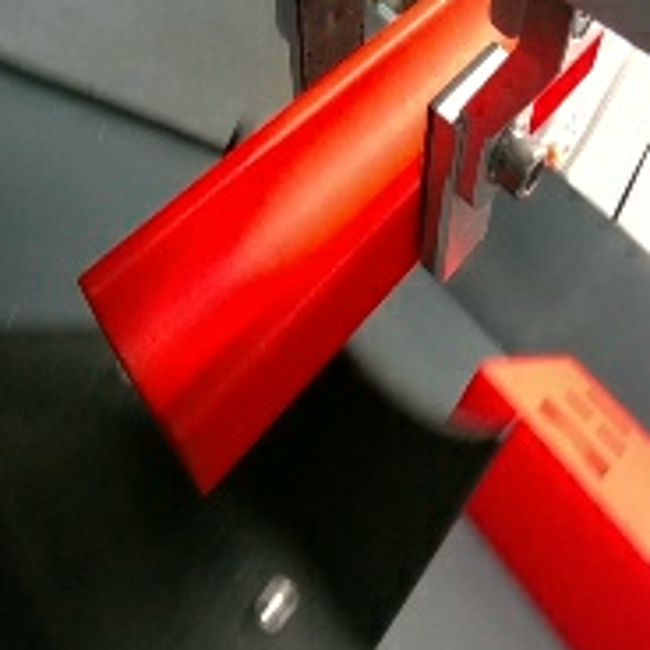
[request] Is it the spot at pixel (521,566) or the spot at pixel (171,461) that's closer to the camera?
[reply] spot at pixel (171,461)
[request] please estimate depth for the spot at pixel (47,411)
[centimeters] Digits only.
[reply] 15.7
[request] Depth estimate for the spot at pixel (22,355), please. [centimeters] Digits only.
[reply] 16.6
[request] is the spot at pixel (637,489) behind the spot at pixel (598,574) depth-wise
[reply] yes
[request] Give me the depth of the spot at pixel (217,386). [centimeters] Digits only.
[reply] 10.7
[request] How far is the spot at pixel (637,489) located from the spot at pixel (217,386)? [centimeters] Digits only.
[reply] 27.5
